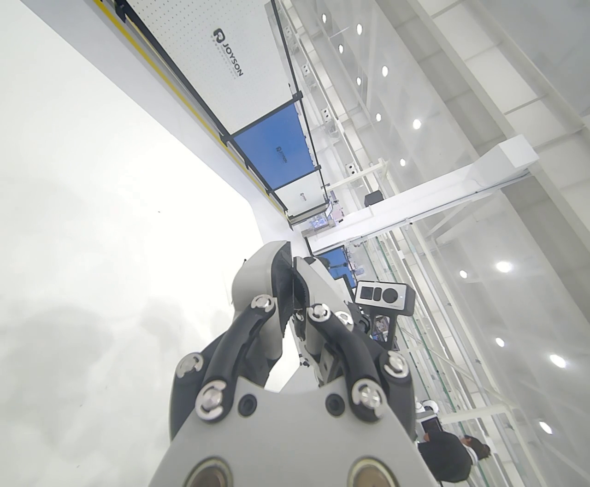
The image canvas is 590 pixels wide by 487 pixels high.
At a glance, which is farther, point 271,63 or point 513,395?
point 513,395

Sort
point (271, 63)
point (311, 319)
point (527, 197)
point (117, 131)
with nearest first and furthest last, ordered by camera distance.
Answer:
point (311, 319), point (117, 131), point (271, 63), point (527, 197)

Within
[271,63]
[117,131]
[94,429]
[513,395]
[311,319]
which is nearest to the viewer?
[311,319]

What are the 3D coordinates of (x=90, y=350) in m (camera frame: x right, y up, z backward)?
(-0.177, -0.089, -0.183)

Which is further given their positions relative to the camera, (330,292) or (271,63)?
(271,63)

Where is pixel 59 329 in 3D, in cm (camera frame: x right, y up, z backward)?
(-18.8, -6.5, -16.8)

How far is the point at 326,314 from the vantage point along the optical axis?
0.280 ft

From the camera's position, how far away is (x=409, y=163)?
13.377ft

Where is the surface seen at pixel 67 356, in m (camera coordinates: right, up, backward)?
(-0.181, -0.086, -0.167)

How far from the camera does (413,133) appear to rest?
380.2cm

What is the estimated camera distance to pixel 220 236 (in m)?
0.457

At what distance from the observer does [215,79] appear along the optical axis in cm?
151.0

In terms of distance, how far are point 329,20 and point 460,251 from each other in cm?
561.2

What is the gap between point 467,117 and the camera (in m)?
3.117

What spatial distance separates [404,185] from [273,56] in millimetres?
3702

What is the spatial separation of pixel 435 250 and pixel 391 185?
1627mm

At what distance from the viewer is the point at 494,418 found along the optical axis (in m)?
3.654

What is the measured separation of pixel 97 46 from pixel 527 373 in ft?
19.198

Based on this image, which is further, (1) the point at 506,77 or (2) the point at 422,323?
(2) the point at 422,323

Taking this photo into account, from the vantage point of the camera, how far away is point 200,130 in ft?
5.375

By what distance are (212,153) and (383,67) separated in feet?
14.136

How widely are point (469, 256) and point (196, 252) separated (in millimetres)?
4624

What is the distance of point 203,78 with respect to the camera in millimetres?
1503
